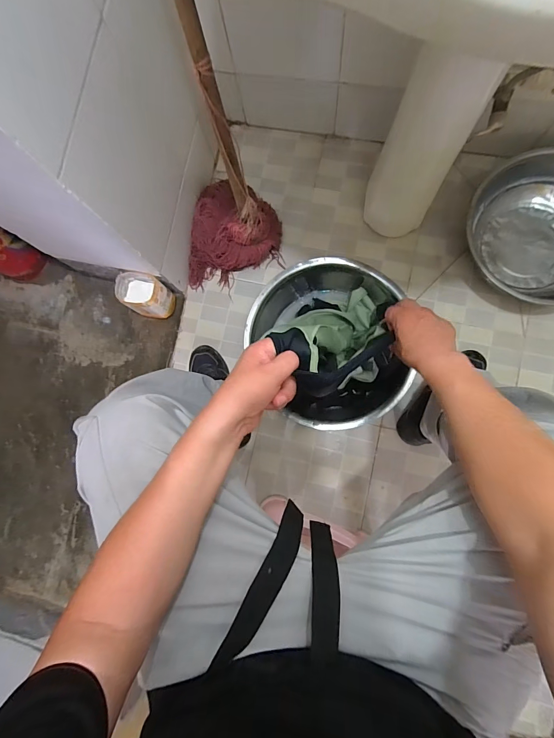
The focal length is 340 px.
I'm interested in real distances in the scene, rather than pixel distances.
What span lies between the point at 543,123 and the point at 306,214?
1.928 feet

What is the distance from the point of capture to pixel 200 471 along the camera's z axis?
0.353 metres

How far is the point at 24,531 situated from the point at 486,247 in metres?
1.412

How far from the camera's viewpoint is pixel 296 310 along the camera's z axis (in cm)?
88.0

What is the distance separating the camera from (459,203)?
925 mm

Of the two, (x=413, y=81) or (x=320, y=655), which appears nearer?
(x=320, y=655)

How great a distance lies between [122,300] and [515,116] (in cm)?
103.4

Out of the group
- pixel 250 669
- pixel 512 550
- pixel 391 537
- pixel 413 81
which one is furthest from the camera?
pixel 413 81

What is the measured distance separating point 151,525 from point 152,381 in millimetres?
225

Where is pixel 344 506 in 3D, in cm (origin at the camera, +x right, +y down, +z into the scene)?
(16.3, 33.5, 83.9)

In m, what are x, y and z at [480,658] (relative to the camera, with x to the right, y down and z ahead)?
(0.206, 0.294, 0.349)

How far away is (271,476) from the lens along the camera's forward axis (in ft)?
2.876

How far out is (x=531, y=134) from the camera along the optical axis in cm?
84.3

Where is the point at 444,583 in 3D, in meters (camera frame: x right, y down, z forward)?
(0.174, 0.223, 0.358)

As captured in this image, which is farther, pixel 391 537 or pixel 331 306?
pixel 331 306

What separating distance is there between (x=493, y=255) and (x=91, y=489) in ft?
3.325

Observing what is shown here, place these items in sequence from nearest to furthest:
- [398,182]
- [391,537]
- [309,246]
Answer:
[391,537] → [398,182] → [309,246]

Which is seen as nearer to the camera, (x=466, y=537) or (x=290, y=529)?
(x=466, y=537)

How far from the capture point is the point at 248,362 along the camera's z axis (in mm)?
379

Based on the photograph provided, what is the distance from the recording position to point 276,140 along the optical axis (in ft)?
3.176

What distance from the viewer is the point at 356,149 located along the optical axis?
0.936 metres

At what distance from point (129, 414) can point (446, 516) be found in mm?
382

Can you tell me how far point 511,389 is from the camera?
50.6 centimetres
